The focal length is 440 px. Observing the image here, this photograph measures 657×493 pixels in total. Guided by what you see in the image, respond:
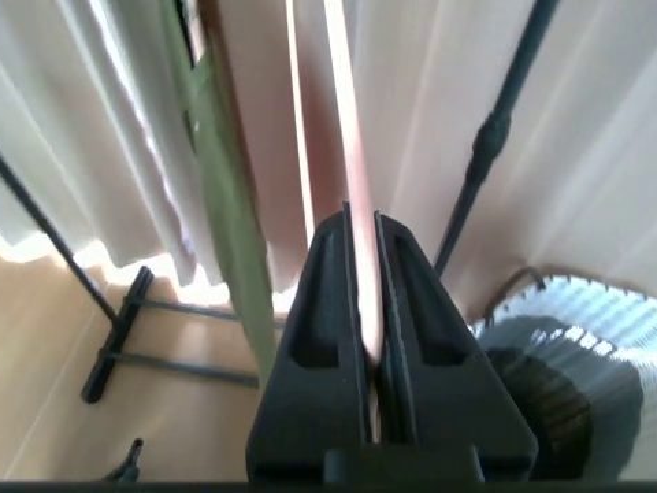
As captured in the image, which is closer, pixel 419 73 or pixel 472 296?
pixel 419 73

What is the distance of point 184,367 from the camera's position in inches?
43.60

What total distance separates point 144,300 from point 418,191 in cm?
77.0

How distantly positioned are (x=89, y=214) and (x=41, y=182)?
0.124 m

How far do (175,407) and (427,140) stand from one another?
2.743ft

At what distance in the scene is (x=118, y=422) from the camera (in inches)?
41.21

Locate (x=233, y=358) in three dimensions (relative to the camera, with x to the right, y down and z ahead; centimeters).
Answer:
(-24.2, 28.1, 112.9)

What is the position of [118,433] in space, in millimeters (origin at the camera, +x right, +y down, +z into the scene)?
(-491, 436, 1035)

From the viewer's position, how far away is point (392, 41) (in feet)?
2.163

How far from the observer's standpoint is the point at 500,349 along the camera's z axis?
3.358 feet

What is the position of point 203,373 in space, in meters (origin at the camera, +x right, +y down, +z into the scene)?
(-0.311, 0.313, 1.104)

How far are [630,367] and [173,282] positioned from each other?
3.527ft

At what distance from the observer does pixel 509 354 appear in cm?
102.6

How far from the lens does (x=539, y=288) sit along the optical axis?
0.787m

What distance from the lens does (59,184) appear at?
1010 mm

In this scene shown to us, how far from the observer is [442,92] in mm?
720

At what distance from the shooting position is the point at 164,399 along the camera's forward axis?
1076mm

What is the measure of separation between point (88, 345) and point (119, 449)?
277 millimetres

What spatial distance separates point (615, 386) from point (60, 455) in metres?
1.193

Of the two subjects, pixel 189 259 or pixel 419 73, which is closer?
pixel 419 73

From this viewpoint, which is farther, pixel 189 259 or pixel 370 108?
pixel 189 259
